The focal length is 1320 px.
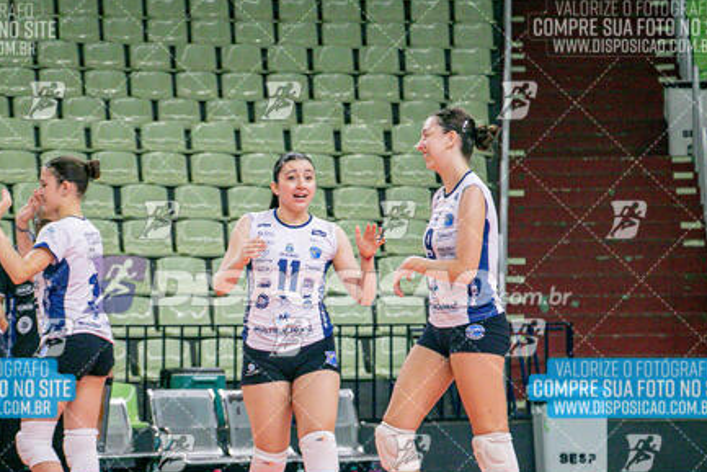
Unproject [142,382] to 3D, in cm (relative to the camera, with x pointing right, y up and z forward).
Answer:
(-173, -121, 1075)

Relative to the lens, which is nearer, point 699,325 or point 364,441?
point 364,441

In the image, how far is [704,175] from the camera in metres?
13.3

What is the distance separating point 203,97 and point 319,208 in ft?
7.77

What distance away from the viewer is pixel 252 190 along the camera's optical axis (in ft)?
41.3

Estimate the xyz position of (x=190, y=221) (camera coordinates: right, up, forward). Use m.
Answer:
(-1.49, 0.13, 12.00)

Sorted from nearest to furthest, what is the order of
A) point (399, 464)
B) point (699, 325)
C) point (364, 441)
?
point (399, 464) < point (364, 441) < point (699, 325)

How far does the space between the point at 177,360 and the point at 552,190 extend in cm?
457

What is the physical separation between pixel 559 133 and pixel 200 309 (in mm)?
5077

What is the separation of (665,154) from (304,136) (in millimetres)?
3917

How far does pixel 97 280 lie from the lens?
6229 millimetres

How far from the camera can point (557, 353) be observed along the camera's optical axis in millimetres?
12185

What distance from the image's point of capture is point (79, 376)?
5.95 m

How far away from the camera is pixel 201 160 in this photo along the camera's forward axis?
1275 cm

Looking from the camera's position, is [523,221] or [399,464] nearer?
[399,464]

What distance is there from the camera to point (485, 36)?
595 inches

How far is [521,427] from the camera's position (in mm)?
10809

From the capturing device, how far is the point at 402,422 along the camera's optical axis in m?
5.64

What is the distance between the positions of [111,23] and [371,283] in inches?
361

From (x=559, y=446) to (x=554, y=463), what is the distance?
13 centimetres

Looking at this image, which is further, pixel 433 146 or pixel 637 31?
pixel 637 31

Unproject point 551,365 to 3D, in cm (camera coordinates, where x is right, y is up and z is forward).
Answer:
(170, -111, 1140)

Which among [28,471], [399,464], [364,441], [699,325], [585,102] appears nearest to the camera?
[399,464]
